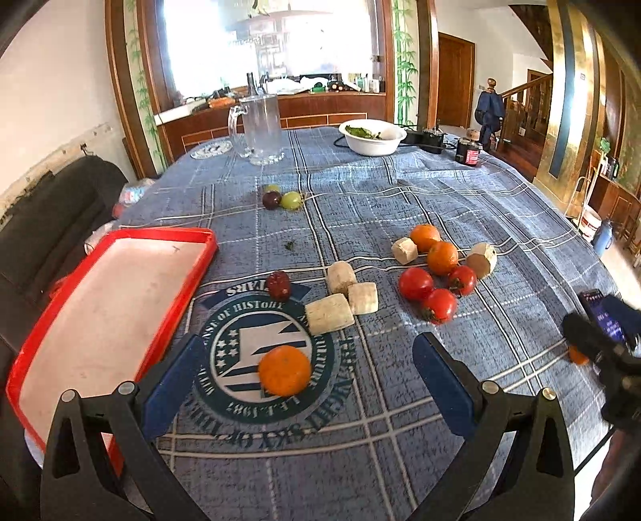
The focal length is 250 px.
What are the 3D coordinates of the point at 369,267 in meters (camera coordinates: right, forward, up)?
(0.062, 0.246, -0.004)

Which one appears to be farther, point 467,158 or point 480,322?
point 467,158

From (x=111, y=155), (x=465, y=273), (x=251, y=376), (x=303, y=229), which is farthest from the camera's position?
(x=111, y=155)

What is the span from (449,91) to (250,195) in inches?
212.35

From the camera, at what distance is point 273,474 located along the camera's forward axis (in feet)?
0.382

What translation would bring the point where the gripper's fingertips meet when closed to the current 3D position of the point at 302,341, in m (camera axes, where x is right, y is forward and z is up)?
(-0.004, 0.065, -0.030)

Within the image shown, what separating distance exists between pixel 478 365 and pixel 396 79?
4.689ft

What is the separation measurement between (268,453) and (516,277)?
312mm

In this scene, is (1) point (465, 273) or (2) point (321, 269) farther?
(2) point (321, 269)

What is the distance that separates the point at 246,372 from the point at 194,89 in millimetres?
1585

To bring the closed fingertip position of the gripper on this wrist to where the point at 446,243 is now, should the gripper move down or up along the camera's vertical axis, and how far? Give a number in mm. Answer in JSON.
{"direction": "up", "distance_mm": 54}

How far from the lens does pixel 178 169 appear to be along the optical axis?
0.525m

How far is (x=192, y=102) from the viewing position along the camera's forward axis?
987 mm

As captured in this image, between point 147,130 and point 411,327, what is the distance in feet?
5.663

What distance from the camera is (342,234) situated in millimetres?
291

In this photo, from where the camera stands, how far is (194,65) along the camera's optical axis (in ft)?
3.267

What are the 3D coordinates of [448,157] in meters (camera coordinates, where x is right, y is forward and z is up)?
(0.350, 0.503, 0.263)

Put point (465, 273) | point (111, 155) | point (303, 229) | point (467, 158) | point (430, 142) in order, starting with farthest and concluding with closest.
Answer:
point (111, 155) > point (430, 142) > point (467, 158) > point (303, 229) > point (465, 273)

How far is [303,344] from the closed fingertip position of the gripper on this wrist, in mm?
70

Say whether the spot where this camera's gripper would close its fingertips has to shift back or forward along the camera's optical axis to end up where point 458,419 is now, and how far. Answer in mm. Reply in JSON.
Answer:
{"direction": "back", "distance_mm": 70}

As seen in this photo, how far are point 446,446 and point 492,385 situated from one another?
0.103m

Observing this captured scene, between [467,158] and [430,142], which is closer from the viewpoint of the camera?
[467,158]

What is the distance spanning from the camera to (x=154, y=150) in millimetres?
1260

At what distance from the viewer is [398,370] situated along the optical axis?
166 mm

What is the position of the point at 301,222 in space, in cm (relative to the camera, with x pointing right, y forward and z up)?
(-0.9, 32.0, 5.3)

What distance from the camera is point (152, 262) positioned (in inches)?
10.72

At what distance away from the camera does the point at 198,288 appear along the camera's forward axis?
0.793 ft
